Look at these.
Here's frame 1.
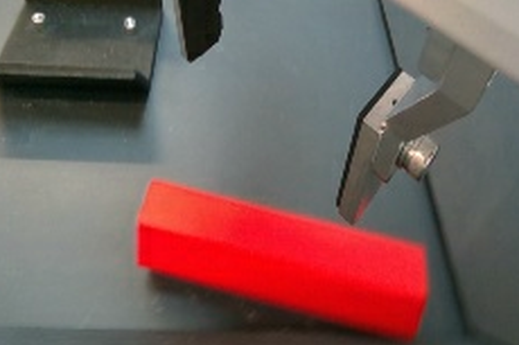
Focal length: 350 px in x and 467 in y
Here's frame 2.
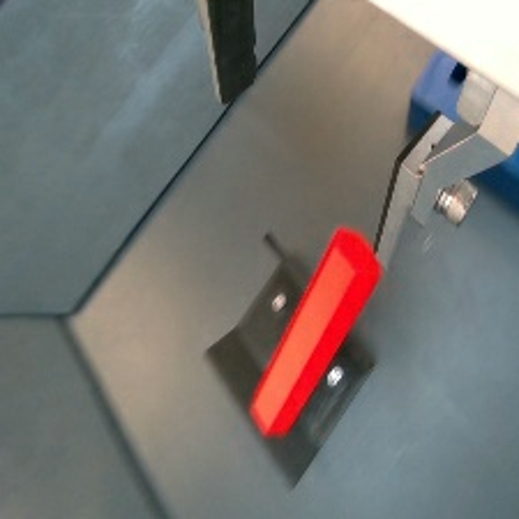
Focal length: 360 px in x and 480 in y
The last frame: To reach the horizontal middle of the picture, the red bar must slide left.
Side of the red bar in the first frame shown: right.
